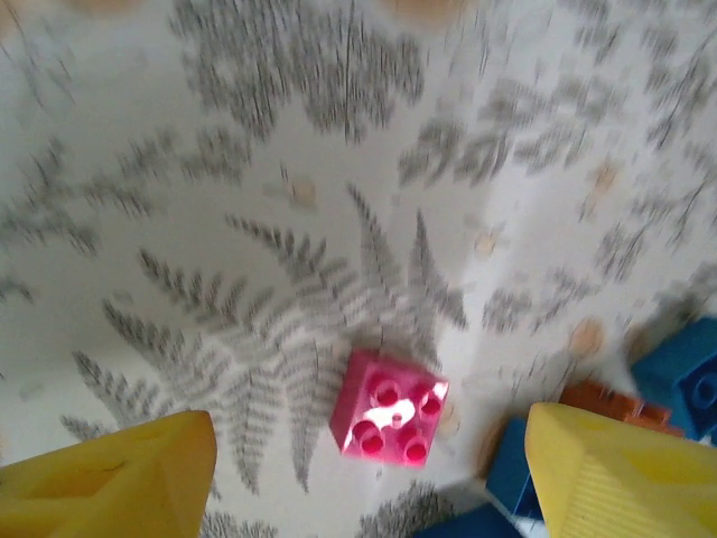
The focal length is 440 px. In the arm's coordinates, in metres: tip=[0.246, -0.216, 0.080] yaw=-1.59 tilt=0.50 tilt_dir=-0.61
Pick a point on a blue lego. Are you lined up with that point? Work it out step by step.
Blue lego: pixel (676, 378)
Where the gripper would land: (315, 357)
Gap right in the image ≈ 0.151 m
Gap up in the image ≈ -0.018 m
Image right, in the arm's axes = (cos(yaw), sin(yaw)) = (cos(-1.59), sin(-1.59)) = (-0.019, -1.000)
Image up, in the arm's axes = (-sin(yaw), cos(yaw)) = (1.000, -0.019)
Move = gap right * image right + gap up * image up = 0.151 * (-0.019, -1.000) + (-0.018) * (1.000, -0.019) = (-0.021, -0.151) m
Target = tip + move = (0.246, -0.216) + (-0.021, -0.151) = (0.225, -0.367) m
Length of the move = sqrt((-0.021)^2 + (-0.151)^2) = 0.152 m
Lined up (within 0.02 m)? 0.152 >= 0.02, so no
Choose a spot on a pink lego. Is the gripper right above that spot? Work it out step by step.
Pink lego: pixel (389, 404)
Where the gripper would land: (315, 357)
Gap right in the image ≈ 0.019 m
Gap up in the image ≈ -0.012 m
Image right, in the arm's axes = (cos(yaw), sin(yaw)) = (cos(-1.59), sin(-1.59)) = (-0.019, -1.000)
Image up, in the arm's axes = (-sin(yaw), cos(yaw)) = (1.000, -0.019)
Move = gap right * image right + gap up * image up = 0.019 * (-0.019, -1.000) + (-0.012) * (1.000, -0.019) = (-0.012, -0.019) m
Target = tip + move = (0.246, -0.216) + (-0.012, -0.019) = (0.234, -0.235) m
Length of the move = sqrt((-0.012)^2 + (-0.019)^2) = 0.022 m
Lined up (within 0.02 m)? 0.022 >= 0.02, so no
